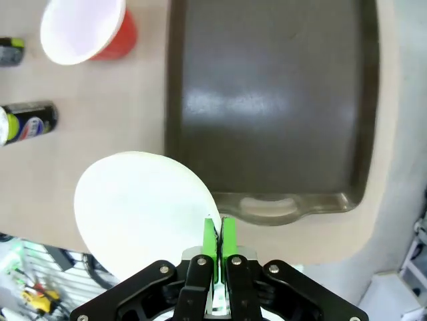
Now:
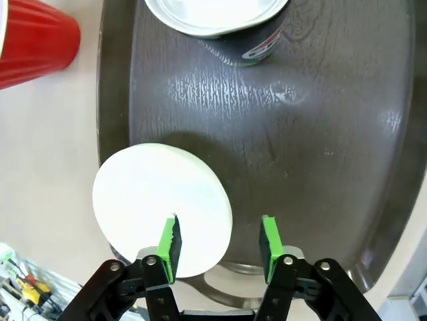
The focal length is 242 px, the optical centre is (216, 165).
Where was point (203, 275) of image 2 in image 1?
[240, 207]
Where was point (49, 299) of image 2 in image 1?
[59, 306]
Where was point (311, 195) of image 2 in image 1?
[309, 134]
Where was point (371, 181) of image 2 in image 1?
[345, 122]
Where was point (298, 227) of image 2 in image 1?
[303, 159]
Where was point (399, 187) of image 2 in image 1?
[364, 124]
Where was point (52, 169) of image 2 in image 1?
[103, 141]
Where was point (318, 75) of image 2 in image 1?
[304, 58]
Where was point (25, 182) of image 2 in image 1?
[68, 160]
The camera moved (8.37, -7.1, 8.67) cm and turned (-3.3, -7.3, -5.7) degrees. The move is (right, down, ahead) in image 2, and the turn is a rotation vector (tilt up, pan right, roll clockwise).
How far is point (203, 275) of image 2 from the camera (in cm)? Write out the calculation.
Match in image 1: (240, 207)
Lens distortion: too large to triangulate
Depth ≈ 23.6 cm
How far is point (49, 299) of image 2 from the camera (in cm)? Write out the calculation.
Match in image 1: (59, 306)
Lens distortion: too large to triangulate
Depth ≈ 58.1 cm
